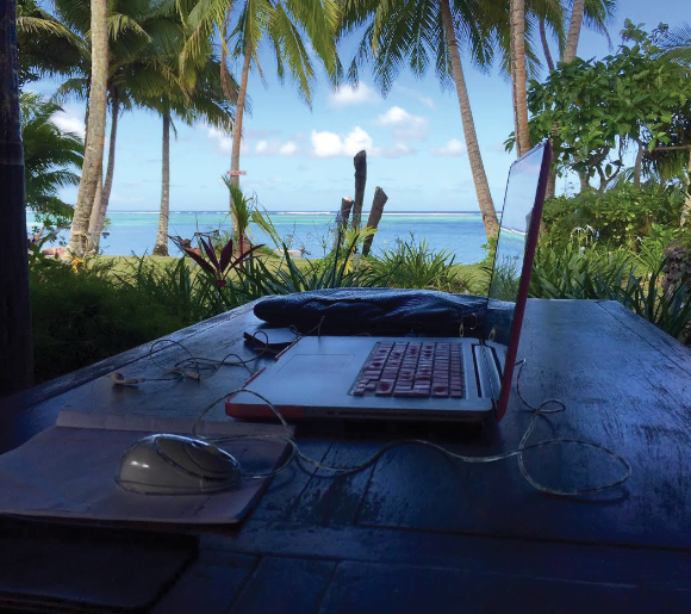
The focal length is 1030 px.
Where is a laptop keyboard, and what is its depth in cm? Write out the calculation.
Position in the image: (412, 371)
Edge pixels: (358, 376), (462, 367)
Size in the image = sqrt((462 - 358)^2 + (376 - 367)^2) = 104 px
True size ≈ 10.6 cm
Distance = focal length * true size / size in the image = 1030 * 10.6 / 104 = 105.0 cm
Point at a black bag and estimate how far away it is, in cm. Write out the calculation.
Position in the image: (375, 311)
Edge pixels: (254, 309), (485, 311)
Size in the image = sqrt((485 - 254)^2 + (311 - 309)^2) = 231 px
True size ≈ 30.9 cm
Distance = focal length * true size / size in the image = 1030 * 30.9 / 231 = 137.8 cm
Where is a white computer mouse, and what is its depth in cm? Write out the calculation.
Position in the image: (176, 466)
Edge pixels: (120, 465), (240, 469)
Size in the image = sqrt((240 - 120)^2 + (469 - 465)^2) = 120 px
True size ≈ 9.2 cm
Distance = focal length * true size / size in the image = 1030 * 9.2 / 120 = 79.0 cm
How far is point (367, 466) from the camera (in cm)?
85.1
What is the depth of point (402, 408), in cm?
91.5
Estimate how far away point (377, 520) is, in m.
0.770
